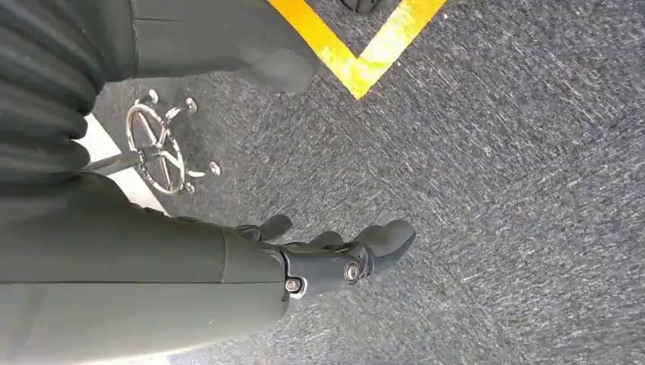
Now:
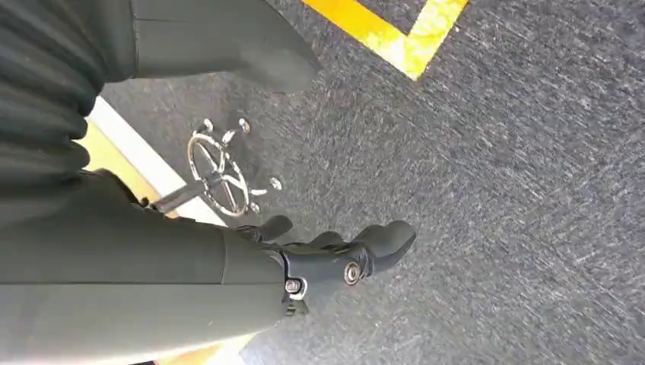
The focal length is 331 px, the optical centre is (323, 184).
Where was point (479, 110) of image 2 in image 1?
[407, 138]
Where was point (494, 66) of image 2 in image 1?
[423, 103]
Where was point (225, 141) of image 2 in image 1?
[168, 117]
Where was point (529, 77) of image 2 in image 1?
[449, 120]
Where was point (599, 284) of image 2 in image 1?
[476, 301]
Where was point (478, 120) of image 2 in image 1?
[405, 147]
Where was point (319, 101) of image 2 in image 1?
[268, 98]
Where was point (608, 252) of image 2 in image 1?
[486, 275]
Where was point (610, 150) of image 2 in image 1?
[499, 192]
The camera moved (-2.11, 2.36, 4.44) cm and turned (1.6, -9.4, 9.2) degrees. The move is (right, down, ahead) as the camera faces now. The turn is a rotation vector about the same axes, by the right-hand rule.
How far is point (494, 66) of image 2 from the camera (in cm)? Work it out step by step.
Match in image 1: (423, 103)
Lens distortion: small
With the camera's turn undone = (423, 103) rotated by (-1.6, 9.4, -9.2) degrees = (470, 88)
Shift in x = 470 - 494 = -24 px
Pixels from centre = 470 - 323 = 147 px
Depth = (focal length × move right - pixels from centre × move ahead) / shift = (331 × (-2.11) - 147 × 4.44) / (-24) = (-698.41 - 652.68) / (-24) = -1351.09 / (-24) = 56.3 cm
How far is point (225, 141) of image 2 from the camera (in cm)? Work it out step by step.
Match in image 1: (168, 117)
Lens distortion: small
With the camera's turn undone = (168, 117) rotated by (-1.6, 9.4, -9.2) degrees = (223, 150)
Shift in y = 150 - 141 = 9 px, too small to triangulate
Depth by eye ≈ 106.2 cm
